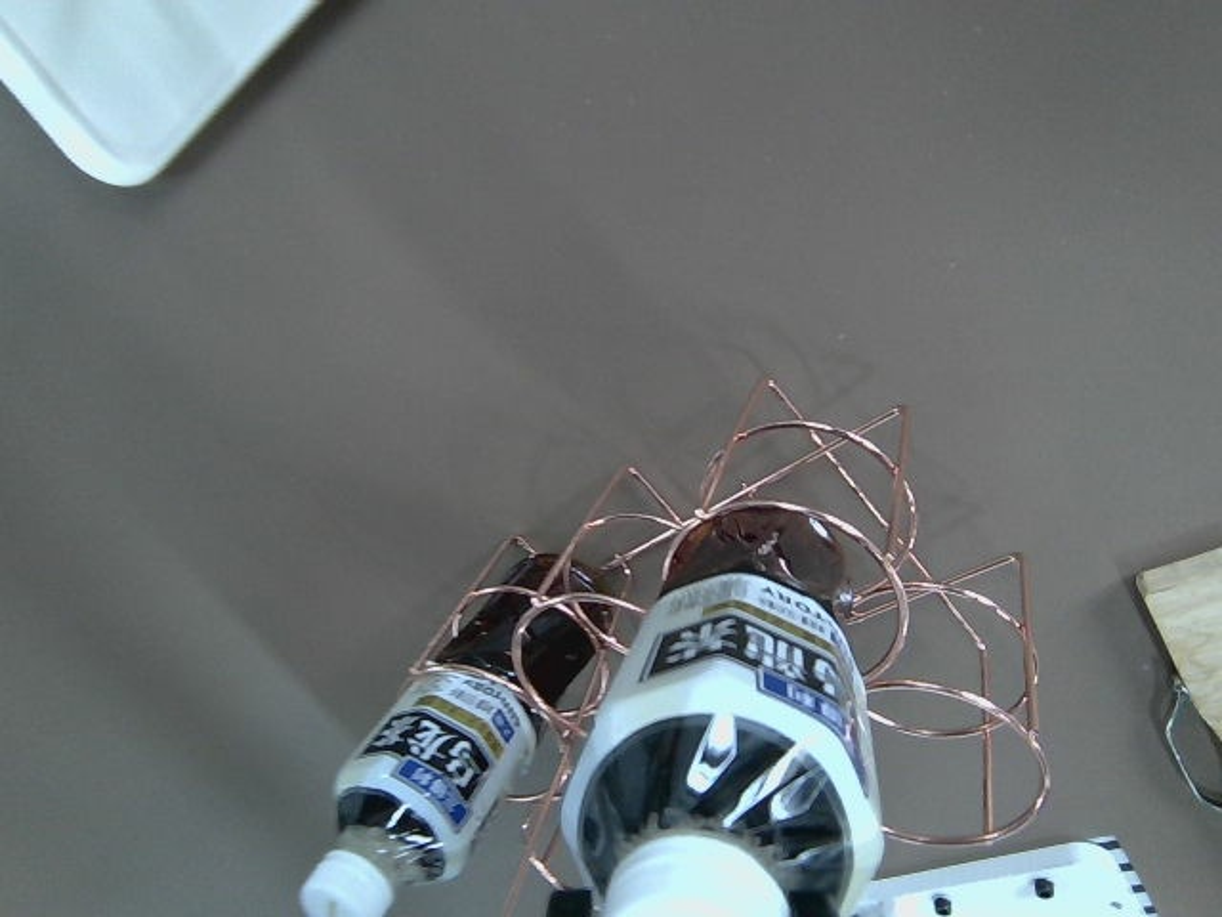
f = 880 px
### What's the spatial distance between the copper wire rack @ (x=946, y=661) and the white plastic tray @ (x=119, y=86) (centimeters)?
47.5 centimetres

